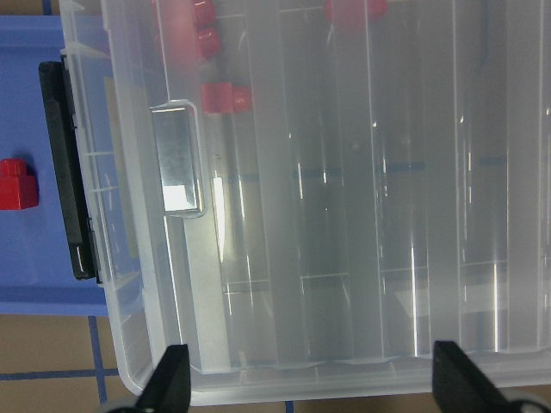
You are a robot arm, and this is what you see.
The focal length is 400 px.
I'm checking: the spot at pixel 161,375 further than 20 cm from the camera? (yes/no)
No
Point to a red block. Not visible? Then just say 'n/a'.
17,182
